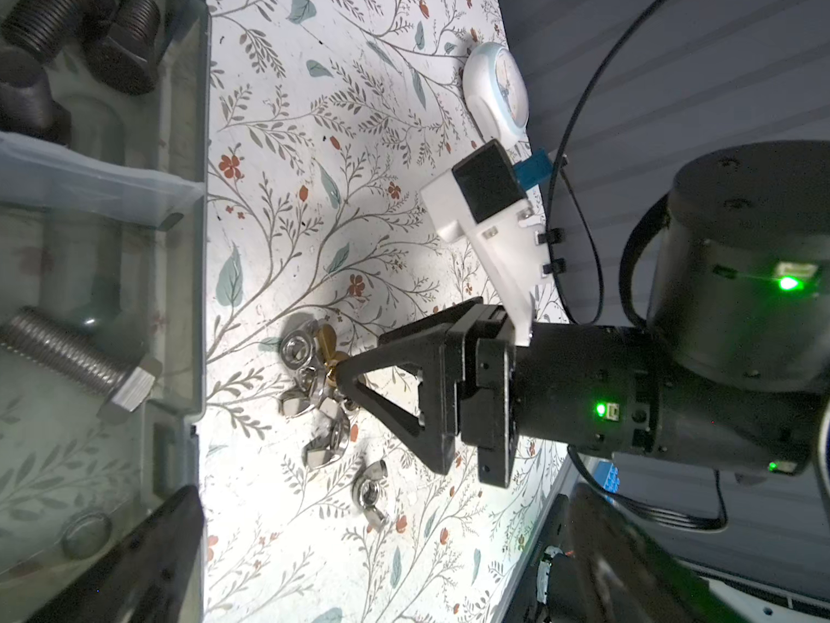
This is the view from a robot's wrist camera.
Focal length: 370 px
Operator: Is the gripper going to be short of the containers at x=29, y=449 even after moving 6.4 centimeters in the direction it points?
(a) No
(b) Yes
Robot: (a)
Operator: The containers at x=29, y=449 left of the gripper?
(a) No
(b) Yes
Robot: (b)
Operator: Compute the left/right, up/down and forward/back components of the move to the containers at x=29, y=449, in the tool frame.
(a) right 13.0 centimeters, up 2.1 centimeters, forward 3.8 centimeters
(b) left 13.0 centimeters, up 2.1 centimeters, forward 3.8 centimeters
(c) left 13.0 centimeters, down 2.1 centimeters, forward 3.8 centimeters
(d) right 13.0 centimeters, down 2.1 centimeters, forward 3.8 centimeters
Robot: (c)
